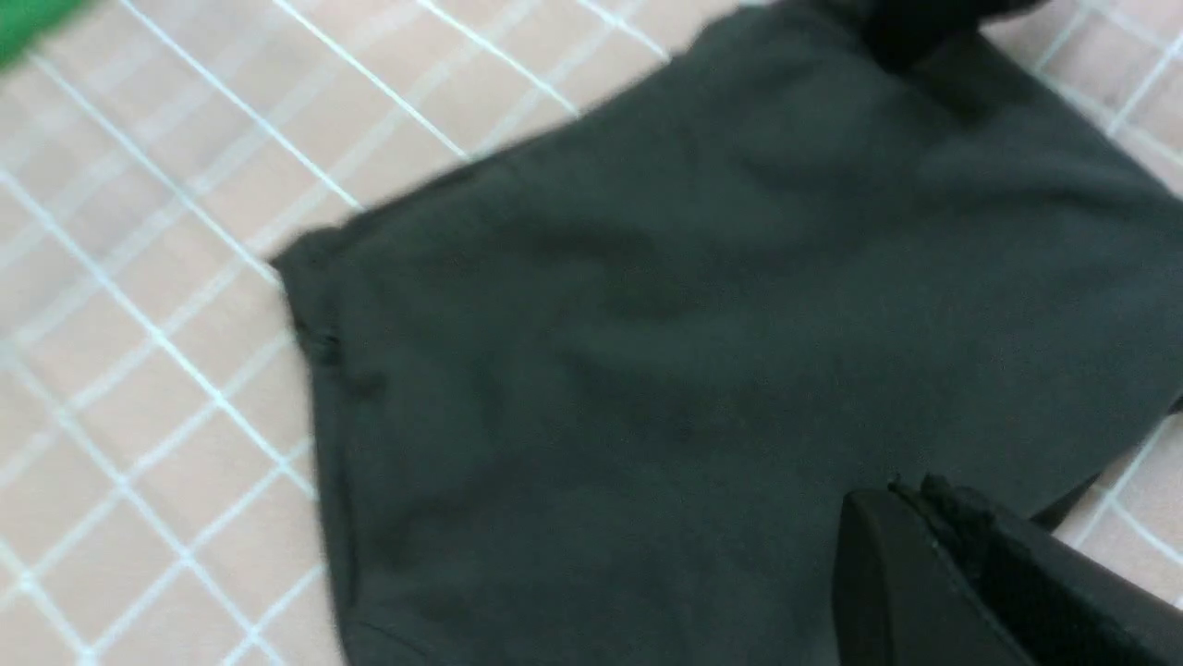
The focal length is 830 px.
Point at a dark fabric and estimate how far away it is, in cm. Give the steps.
Position in the image: (807, 283)
Edge pixels: (331, 572), (1129, 160)
Size in the image = √((1129 − 331)² + (572 − 160)²) = 898 px
Physical size ≈ 34.2 cm
Distance from the camera = focal length × physical size ÷ size in the image = 830 × 34.2 ÷ 898 = 31.6 cm
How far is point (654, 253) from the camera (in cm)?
31.2
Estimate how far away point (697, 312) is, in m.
0.306
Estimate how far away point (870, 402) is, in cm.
29.9
